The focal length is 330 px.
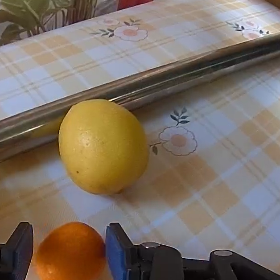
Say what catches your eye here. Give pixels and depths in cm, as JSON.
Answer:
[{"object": "tabletop", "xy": [241, 207], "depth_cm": 23.0}, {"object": "small orange fruit", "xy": [70, 255], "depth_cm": 13.8}, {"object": "metal pole", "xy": [27, 135], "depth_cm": 21.1}]

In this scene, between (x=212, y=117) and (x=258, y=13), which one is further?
(x=258, y=13)

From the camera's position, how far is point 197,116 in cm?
28.7

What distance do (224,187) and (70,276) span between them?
139 millimetres

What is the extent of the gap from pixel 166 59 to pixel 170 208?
175 millimetres

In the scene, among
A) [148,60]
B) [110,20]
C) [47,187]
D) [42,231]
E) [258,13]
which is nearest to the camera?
[42,231]

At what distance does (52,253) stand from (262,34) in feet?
1.32

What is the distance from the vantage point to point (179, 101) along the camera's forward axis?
0.970 feet

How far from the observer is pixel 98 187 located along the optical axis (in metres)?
0.19

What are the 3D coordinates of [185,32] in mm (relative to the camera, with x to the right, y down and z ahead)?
(59, -128, 388)

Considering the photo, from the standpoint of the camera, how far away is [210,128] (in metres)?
0.28

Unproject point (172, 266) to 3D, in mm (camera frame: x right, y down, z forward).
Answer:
(11, 36, 93)

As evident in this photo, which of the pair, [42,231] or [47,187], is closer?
[42,231]

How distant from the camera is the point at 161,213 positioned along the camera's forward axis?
0.22 meters

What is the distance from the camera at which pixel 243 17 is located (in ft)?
1.48

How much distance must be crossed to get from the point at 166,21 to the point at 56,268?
1.138 feet

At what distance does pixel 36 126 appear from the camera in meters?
0.21

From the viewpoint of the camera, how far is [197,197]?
0.23m
